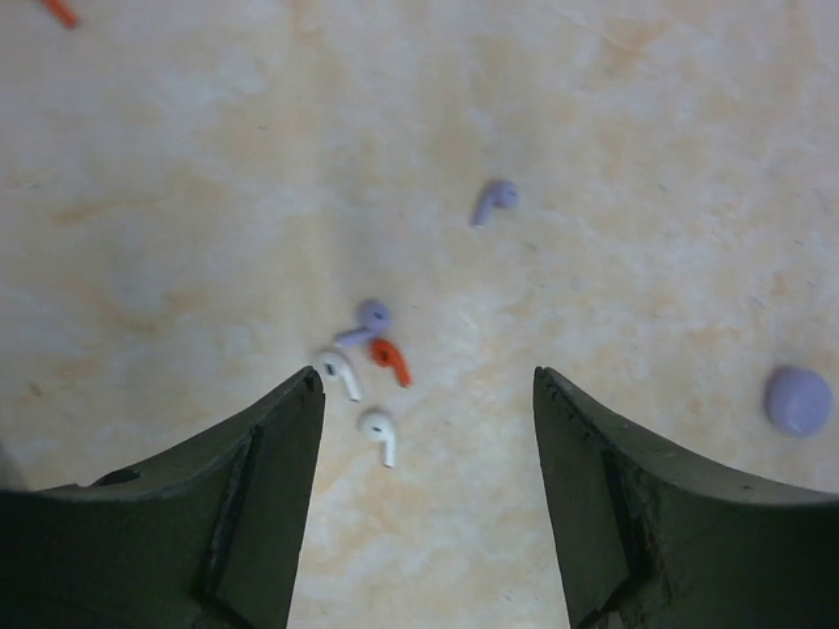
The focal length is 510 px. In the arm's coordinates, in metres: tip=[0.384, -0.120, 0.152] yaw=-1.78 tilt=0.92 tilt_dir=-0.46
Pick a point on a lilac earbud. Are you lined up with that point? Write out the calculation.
Lilac earbud: pixel (367, 319)
Going straight down, the gripper lands at: (358, 352)
Error right in the picture ≈ 0.003 m
Error up in the picture ≈ 0.018 m
Picture right, in the arm's axes = (cos(yaw), sin(yaw)) = (cos(-1.78), sin(-1.78)) = (-0.208, -0.978)
Picture up, in the arm's axes = (-sin(yaw), cos(yaw)) = (0.978, -0.208)
Move = error right * picture right + error up * picture up = 0.003 * (-0.208, -0.978) + 0.018 * (0.978, -0.208) = (0.017, -0.007) m
Goal = tip + move = (0.384, -0.120) + (0.017, -0.007) = (0.401, -0.127) m
Length of the move = sqrt(0.017^2 + (-0.007)^2) = 0.018 m
Lined up (within 0.02 m)? 0.018 < 0.02, so yes
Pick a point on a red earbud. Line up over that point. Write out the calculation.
Red earbud: pixel (390, 361)
Going straight down, the gripper lands at: (358, 352)
Error right in the picture ≈ 0.016 m
Error up in the picture ≈ -0.005 m
Picture right, in the arm's axes = (cos(yaw), sin(yaw)) = (cos(-1.78), sin(-1.78)) = (-0.208, -0.978)
Picture up, in the arm's axes = (-sin(yaw), cos(yaw)) = (0.978, -0.208)
Move = error right * picture right + error up * picture up = 0.016 * (-0.208, -0.978) + (-0.005) * (0.978, -0.208) = (-0.008, -0.015) m
Goal = tip + move = (0.384, -0.120) + (-0.008, -0.015) = (0.376, -0.135) m
Length of the move = sqrt((-0.008)^2 + (-0.015)^2) = 0.017 m
Lined up before the move (within 0.02 m)? 0.017 < 0.02, so yes
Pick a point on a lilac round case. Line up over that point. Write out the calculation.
Lilac round case: pixel (797, 401)
Going straight down, the gripper lands at: (358, 352)
Error right in the picture ≈ 0.312 m
Error up in the picture ≈ -0.042 m
Picture right, in the arm's axes = (cos(yaw), sin(yaw)) = (cos(-1.78), sin(-1.78)) = (-0.208, -0.978)
Picture up, in the arm's axes = (-sin(yaw), cos(yaw)) = (0.978, -0.208)
Move = error right * picture right + error up * picture up = 0.312 * (-0.208, -0.978) + (-0.042) * (0.978, -0.208) = (-0.106, -0.296) m
Goal = tip + move = (0.384, -0.120) + (-0.106, -0.296) = (0.278, -0.416) m
Length of the move = sqrt((-0.106)^2 + (-0.296)^2) = 0.314 m
Lined up before the move (within 0.02 m)? 0.314 >= 0.02, so no
